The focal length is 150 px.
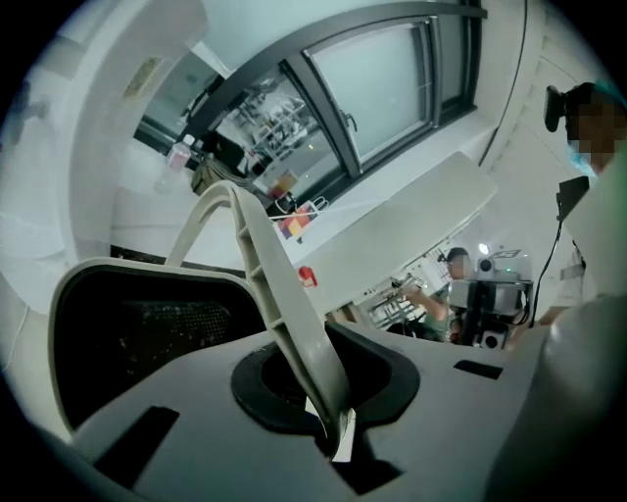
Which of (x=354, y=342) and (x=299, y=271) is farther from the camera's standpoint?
(x=299, y=271)

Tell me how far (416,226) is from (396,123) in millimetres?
779

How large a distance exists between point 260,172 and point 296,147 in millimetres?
326

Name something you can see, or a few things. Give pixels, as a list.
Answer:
- white handle [263, 260]

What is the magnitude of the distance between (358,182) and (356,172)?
8.4 centimetres

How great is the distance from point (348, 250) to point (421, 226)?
49.8 cm

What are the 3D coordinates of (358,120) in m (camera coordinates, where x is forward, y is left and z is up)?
(0.710, -0.253, 0.790)

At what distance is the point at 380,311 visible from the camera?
2134 millimetres

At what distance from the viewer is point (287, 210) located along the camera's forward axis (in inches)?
30.21

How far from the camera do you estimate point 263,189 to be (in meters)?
1.134

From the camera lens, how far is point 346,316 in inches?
70.11

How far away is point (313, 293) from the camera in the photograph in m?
1.050

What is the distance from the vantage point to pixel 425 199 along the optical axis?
0.815 meters

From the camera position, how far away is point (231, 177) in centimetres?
52.3

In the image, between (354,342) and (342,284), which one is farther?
(342,284)

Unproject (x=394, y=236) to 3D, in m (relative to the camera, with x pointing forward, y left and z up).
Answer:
(0.868, -0.491, 0.084)

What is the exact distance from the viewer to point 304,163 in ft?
3.721

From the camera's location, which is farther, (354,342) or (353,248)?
(353,248)
